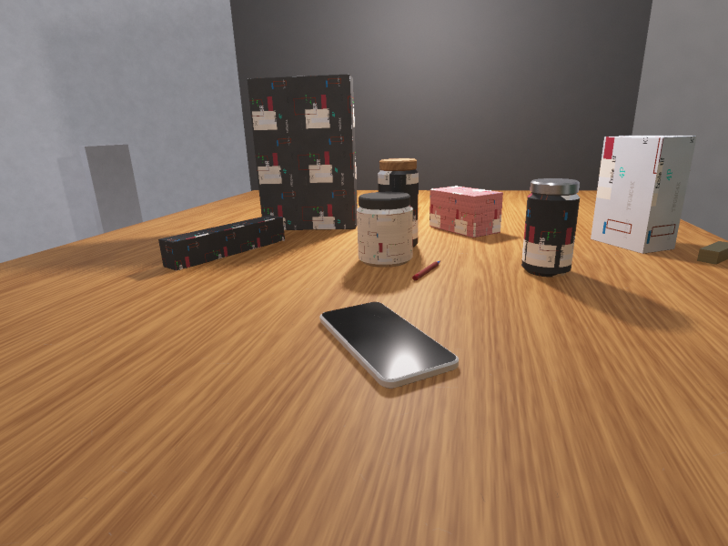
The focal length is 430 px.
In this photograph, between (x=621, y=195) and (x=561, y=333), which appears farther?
(x=621, y=195)

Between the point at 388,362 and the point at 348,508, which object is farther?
the point at 388,362

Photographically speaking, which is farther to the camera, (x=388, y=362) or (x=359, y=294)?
(x=359, y=294)

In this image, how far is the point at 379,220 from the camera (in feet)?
1.936

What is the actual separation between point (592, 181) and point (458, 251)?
2.570 feet

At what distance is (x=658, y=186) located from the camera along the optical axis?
609 mm

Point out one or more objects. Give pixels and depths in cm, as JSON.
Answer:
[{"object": "box", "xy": [642, 191], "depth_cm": 62.6}, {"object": "jar", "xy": [385, 228], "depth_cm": 59.3}]

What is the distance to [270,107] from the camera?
798mm

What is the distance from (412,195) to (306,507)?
20.42 inches

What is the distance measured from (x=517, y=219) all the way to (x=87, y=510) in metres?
0.844

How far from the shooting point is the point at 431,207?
0.844 m

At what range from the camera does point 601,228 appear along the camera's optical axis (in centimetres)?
70.4

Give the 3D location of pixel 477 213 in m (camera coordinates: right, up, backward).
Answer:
(0.196, 0.103, -0.751)

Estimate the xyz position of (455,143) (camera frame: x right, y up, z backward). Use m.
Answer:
(0.272, 0.386, -1.294)

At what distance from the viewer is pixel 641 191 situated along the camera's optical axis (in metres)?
0.628

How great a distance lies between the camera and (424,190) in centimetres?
135.4

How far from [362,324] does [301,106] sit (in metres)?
0.527

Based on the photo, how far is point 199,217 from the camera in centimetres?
104.1
